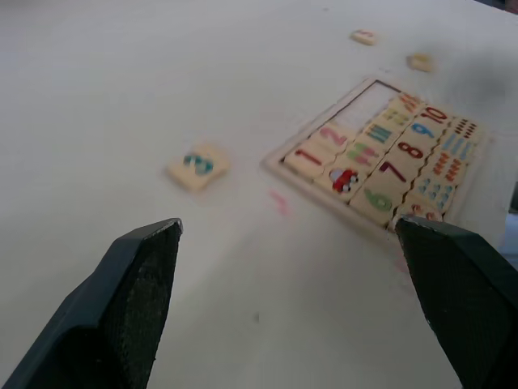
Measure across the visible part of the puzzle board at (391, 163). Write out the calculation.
Physical span ≈ 13.2 cm
Opposite edges: (307, 124), (465, 197)
Apparent span = √((465 - 307)² + (197 - 124)²) = 174 px
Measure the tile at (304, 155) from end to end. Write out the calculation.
Physical span ≈ 2.7 cm
Opposite edges: (294, 148), (324, 169)
Apparent span = √((324 - 294)² + (169 - 148)²) = 37 px
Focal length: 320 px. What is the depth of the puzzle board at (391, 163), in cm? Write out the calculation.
Distance from the camera = focal length × physical span / apparent span = 320 × 13.2 / 174 = 24.3 cm
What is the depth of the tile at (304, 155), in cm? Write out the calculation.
Distance from the camera = focal length × physical span / apparent span = 320 × 2.7 / 37 = 23.4 cm
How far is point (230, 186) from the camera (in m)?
0.207
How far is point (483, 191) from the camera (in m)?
0.246
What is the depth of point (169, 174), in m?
0.205
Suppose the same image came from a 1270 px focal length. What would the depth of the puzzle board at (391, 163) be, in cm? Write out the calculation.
Distance from the camera = focal length × physical span / apparent span = 1270 × 13.2 / 174 = 96.3 cm
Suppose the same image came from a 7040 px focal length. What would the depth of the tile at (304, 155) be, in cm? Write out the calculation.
Distance from the camera = focal length × physical span / apparent span = 7040 × 2.7 / 37 = 513.7 cm
